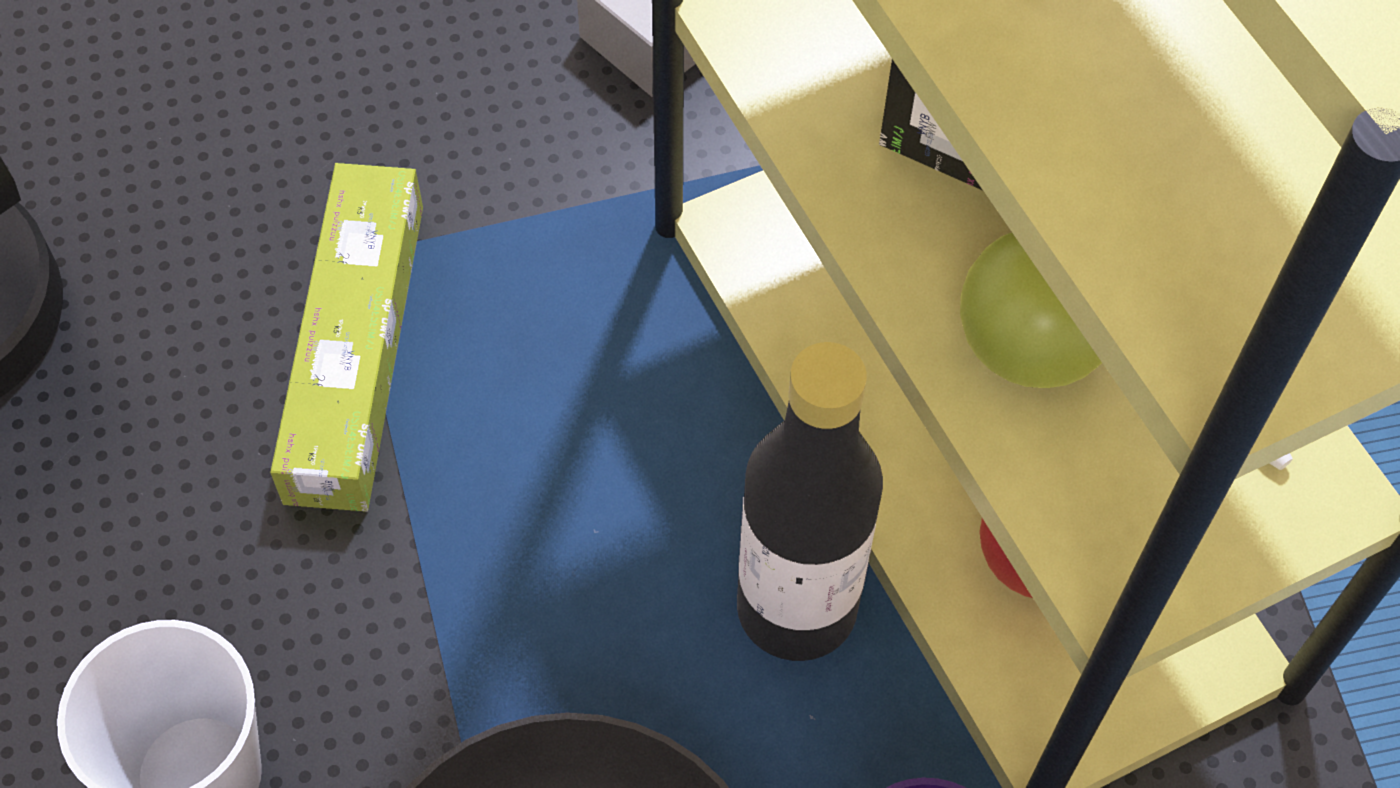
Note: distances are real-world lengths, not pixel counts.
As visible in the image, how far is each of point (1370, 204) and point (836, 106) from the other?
44.6cm

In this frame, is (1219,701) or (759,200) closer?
(1219,701)

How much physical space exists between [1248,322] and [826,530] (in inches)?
10.04

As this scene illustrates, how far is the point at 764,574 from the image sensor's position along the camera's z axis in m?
0.90

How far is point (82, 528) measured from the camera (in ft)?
3.31

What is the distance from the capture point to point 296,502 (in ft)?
3.31

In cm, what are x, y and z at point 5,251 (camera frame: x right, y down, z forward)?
(-36.3, -7.4, 104.5)

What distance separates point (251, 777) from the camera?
2.995ft

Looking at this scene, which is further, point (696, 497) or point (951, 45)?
point (696, 497)

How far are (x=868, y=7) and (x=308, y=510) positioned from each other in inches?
17.39

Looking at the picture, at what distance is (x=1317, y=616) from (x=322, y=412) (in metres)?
1.23

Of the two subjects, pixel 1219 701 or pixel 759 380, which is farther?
pixel 759 380

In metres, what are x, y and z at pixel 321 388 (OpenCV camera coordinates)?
(-0.190, -0.003, 1.004)

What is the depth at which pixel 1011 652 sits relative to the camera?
0.96m

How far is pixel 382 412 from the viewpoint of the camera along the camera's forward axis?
1.03 metres

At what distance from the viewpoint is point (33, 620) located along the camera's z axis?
3.225 feet

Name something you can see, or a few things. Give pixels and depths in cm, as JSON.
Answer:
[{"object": "bottle", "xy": [809, 512], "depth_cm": 84.3}]

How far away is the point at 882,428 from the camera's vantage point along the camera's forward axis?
40.15 inches
